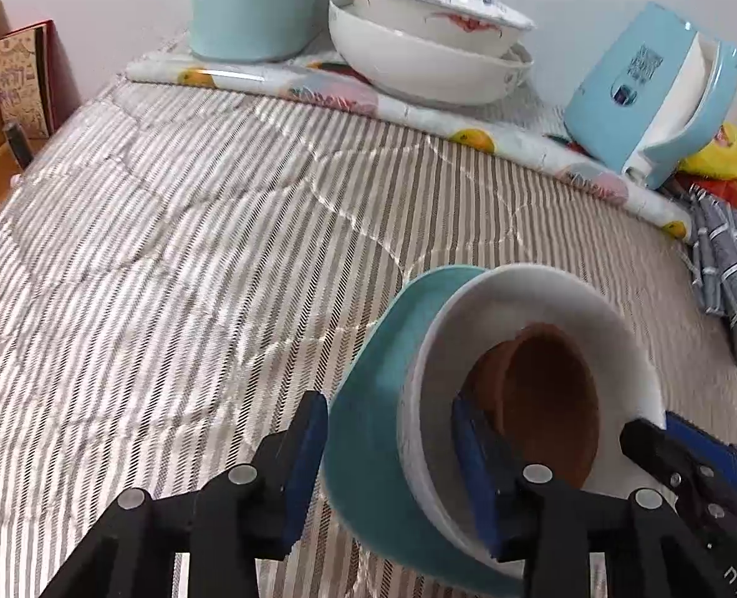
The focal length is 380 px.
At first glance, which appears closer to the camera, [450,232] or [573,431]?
[573,431]

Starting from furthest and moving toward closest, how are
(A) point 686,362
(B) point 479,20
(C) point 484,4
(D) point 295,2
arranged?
(C) point 484,4, (D) point 295,2, (A) point 686,362, (B) point 479,20

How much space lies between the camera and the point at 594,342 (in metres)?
0.150

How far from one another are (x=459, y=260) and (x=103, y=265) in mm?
225

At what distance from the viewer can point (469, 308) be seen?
136 millimetres

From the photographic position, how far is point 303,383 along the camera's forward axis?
0.184 m

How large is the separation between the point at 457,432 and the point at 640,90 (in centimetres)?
37.1

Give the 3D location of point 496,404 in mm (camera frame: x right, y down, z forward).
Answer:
(40, 33, 112)

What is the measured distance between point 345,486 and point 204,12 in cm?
39.0

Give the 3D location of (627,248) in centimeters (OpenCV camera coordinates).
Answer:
(23.6, -4.8, 29.1)

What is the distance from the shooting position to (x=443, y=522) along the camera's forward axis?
9.7 cm

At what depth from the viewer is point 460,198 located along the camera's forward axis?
270 mm

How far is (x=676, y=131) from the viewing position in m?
0.236

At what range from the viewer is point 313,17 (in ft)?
1.047

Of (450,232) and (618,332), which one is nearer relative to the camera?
(618,332)

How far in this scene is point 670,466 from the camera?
0.334 feet

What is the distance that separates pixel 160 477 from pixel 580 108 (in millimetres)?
475

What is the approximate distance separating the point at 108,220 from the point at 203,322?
10.8 centimetres

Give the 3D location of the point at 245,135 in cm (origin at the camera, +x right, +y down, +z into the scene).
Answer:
(-9.5, -12.4, 26.3)

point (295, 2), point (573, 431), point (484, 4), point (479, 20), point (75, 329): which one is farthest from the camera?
point (484, 4)

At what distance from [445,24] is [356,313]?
0.728 feet

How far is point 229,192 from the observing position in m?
0.234

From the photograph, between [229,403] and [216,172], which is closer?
[229,403]
